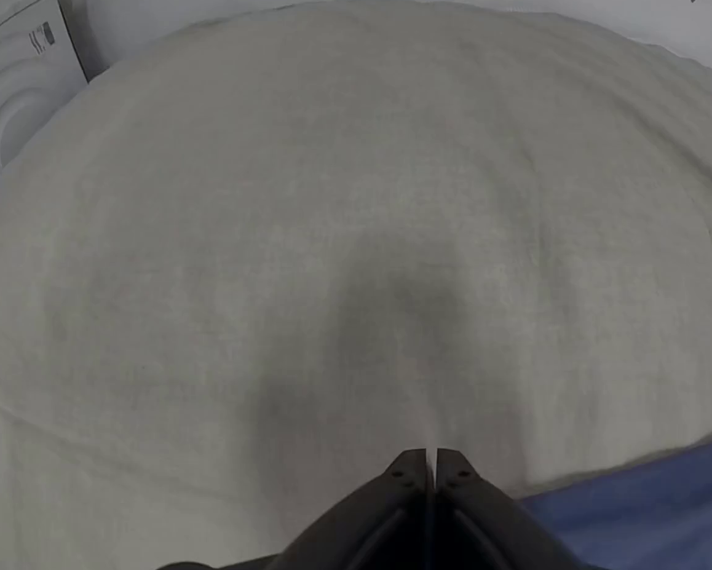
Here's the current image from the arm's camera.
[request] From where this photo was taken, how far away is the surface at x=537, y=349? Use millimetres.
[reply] 128 millimetres.
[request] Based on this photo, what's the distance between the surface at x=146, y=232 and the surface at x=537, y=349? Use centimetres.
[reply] 23.7 centimetres.
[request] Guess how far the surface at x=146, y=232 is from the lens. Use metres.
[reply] 0.208 metres.
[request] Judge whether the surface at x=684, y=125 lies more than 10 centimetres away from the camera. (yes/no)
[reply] Yes.
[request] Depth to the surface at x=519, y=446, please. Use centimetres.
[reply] 10.9 centimetres.
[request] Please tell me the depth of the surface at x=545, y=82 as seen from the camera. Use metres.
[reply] 0.269 metres.
